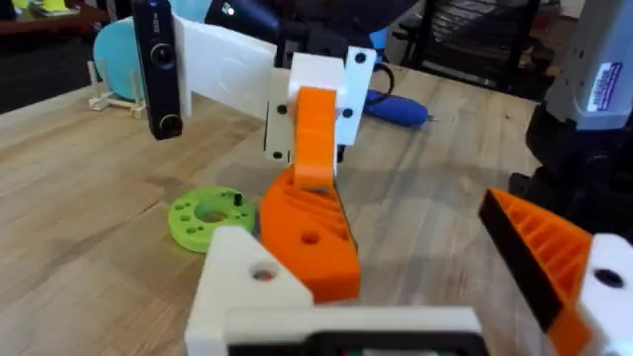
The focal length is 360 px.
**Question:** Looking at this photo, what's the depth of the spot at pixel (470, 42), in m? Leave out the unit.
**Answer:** 1.589

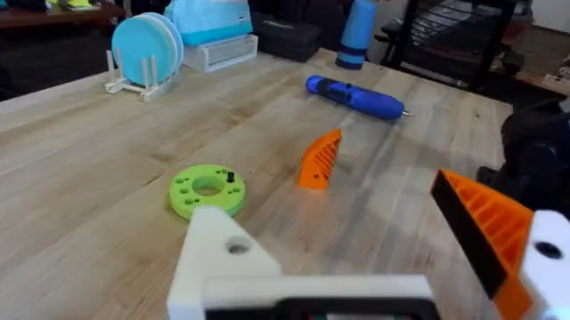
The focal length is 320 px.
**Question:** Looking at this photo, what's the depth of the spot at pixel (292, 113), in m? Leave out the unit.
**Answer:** 0.625

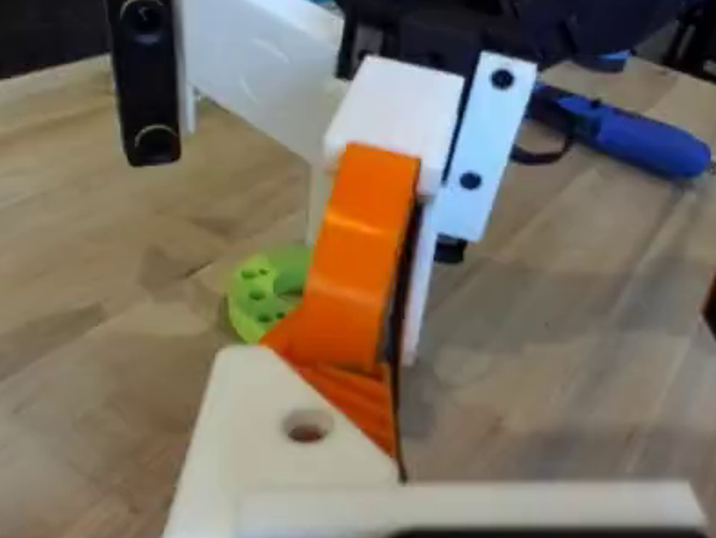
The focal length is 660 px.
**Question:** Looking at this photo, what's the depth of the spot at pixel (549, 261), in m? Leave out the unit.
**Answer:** 0.497

